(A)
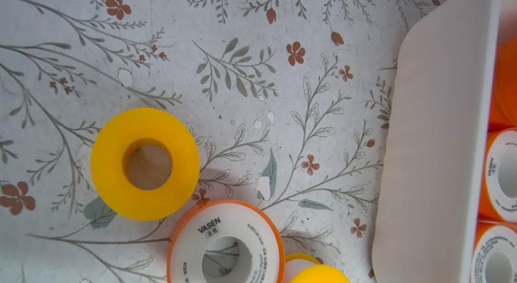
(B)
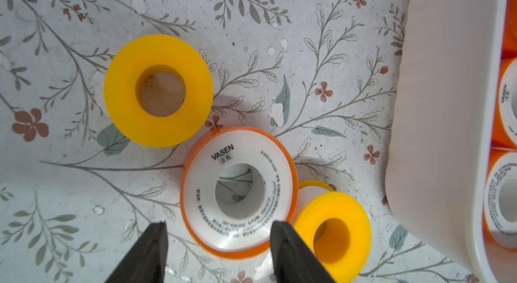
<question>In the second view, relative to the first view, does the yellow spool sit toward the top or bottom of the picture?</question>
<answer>top</answer>
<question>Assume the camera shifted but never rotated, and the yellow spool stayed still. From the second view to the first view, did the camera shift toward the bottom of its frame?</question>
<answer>no</answer>
